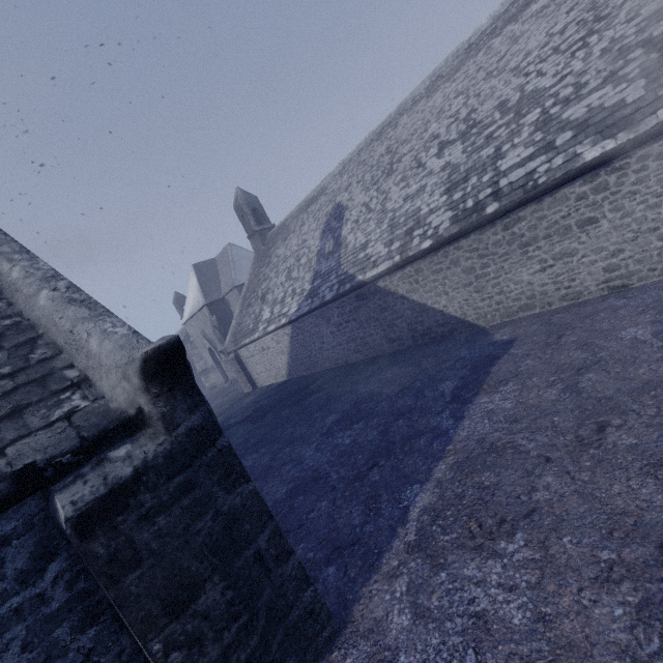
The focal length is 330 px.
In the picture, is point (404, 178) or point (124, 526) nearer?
point (124, 526)

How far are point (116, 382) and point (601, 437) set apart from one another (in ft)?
17.2

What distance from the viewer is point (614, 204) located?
698cm

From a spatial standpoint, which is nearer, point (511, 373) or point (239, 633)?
point (239, 633)

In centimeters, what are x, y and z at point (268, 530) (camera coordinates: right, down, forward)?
(-59, 188, 312)

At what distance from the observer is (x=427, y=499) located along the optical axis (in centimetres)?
438

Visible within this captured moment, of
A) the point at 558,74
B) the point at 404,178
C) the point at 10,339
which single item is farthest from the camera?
the point at 404,178

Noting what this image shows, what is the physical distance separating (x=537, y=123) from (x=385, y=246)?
5.15 m

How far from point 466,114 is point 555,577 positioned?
12.5 meters

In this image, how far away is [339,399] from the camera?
10391mm

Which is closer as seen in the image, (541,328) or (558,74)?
(541,328)

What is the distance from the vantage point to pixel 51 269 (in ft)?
13.9

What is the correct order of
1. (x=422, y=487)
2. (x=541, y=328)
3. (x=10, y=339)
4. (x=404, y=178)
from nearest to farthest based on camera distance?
(x=10, y=339)
(x=422, y=487)
(x=541, y=328)
(x=404, y=178)

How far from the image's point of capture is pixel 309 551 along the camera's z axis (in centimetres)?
459

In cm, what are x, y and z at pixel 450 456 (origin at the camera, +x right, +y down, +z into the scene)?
(179, 188, 500)

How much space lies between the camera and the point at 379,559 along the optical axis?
3859mm

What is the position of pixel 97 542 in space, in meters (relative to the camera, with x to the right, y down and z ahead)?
(-1.67, 1.51, 2.37)

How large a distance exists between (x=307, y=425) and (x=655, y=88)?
10.6 metres

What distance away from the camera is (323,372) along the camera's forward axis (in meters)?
15.4

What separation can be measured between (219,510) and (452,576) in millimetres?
2342

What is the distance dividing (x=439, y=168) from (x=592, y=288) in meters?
5.86

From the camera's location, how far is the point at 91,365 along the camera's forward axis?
313 centimetres

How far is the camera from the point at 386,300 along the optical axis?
11859mm
